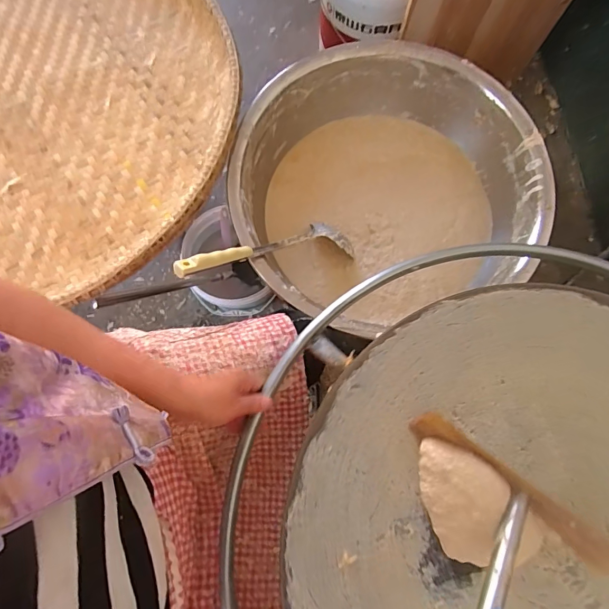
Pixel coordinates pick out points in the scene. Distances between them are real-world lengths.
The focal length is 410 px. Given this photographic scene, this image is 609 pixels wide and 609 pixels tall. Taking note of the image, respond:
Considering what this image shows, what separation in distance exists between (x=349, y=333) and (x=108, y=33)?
745mm

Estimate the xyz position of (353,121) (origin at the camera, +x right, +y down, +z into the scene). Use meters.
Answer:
(0.104, -0.387, 0.871)

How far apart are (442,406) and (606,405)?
185 mm

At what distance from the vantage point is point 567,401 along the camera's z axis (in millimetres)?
461

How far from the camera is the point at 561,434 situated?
1.484ft

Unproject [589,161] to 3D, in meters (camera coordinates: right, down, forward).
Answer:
(0.756, -0.378, 1.088)

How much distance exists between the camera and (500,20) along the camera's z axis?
35.04 inches

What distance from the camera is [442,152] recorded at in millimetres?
855

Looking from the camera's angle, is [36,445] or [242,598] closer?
[36,445]

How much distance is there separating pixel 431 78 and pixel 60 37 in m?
0.726

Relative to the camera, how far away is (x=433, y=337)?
0.474m

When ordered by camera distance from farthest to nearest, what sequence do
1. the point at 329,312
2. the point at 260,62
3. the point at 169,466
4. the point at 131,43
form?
1. the point at 260,62
2. the point at 131,43
3. the point at 329,312
4. the point at 169,466

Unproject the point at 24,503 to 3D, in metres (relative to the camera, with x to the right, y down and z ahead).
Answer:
(-0.140, 0.100, 0.205)

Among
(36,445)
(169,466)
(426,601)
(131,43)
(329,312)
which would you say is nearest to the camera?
(36,445)

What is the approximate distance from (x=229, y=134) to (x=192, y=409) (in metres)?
0.474

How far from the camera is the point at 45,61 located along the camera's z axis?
0.795 metres

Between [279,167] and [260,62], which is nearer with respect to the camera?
[279,167]

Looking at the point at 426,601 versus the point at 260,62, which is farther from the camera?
the point at 260,62

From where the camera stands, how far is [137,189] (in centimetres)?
71.4

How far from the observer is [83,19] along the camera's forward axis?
32.02 inches

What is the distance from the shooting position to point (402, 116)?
0.862 metres

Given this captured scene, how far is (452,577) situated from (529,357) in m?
0.247

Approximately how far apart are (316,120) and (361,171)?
14.9 cm
